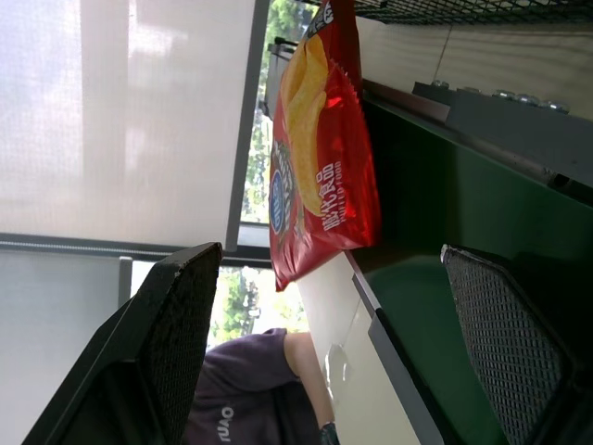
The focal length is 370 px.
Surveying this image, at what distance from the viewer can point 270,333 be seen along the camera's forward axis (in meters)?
0.953

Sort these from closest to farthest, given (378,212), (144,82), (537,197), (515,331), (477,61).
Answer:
(515,331)
(537,197)
(378,212)
(477,61)
(144,82)

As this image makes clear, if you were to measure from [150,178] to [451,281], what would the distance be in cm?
89.0

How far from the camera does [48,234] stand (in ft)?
3.045

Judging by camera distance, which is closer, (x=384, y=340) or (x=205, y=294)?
(x=205, y=294)

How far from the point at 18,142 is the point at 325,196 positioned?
3.122ft

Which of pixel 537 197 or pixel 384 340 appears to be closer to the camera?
pixel 537 197

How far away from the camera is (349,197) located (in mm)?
147

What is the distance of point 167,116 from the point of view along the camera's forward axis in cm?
82.8

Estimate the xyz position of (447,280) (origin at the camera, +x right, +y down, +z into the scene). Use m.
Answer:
(0.050, 0.019, 0.121)

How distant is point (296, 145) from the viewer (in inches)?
6.77

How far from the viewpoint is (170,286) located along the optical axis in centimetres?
7.2

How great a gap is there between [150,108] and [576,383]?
89.4cm

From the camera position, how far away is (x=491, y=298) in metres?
0.078

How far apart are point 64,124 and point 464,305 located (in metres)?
0.954

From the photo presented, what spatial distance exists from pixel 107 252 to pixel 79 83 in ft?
1.380

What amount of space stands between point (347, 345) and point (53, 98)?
2.689 ft

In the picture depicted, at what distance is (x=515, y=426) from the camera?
6.9cm

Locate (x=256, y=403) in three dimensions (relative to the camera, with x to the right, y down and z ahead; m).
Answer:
(-0.097, 0.443, 0.898)

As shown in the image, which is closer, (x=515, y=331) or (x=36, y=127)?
(x=515, y=331)

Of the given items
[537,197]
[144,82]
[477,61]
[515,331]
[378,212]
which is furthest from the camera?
[144,82]

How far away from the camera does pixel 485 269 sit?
0.081 metres

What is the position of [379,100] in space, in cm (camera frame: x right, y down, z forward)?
(3.9, -5.8, 17.0)
